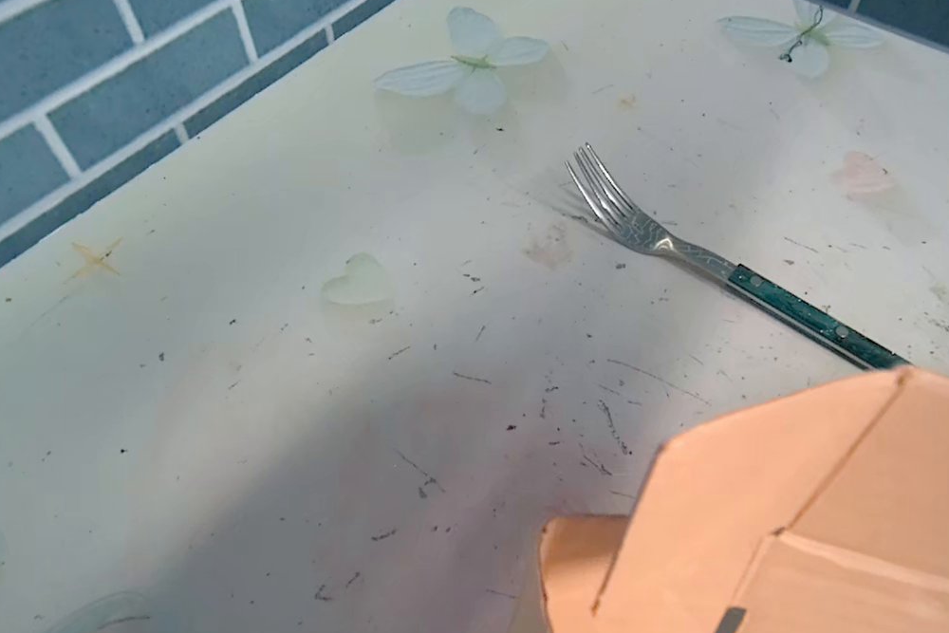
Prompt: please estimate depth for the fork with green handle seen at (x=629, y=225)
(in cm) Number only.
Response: 35.3

